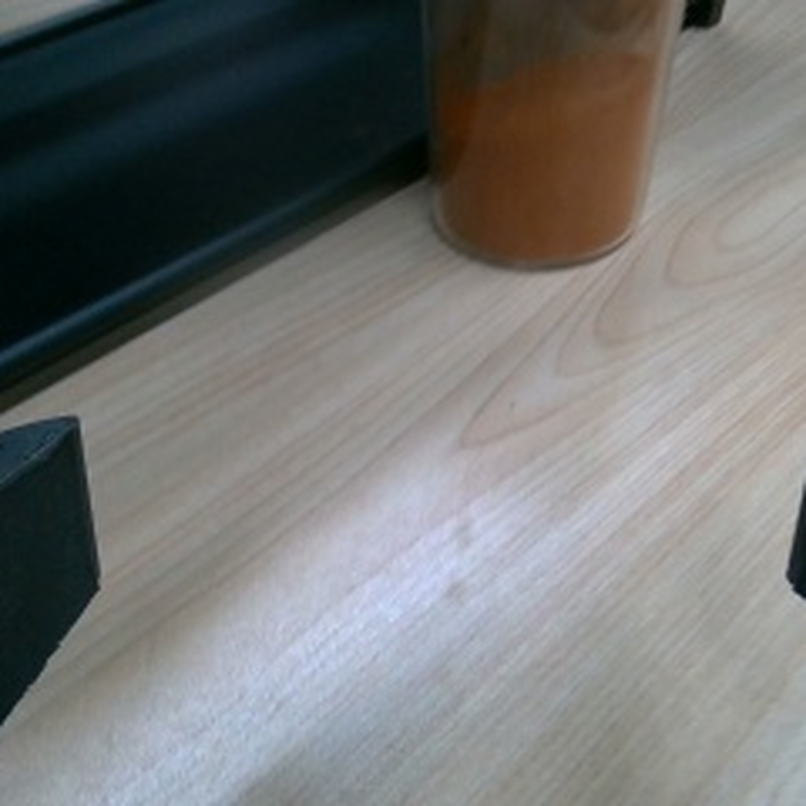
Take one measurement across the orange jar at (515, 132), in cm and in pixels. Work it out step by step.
Real span ≈ 7.5 cm
Edges: (431, 132), (653, 132)
Span in pixels = 653 - 431 = 222 px
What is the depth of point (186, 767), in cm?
15.8
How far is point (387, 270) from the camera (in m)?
0.279
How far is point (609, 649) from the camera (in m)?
0.168
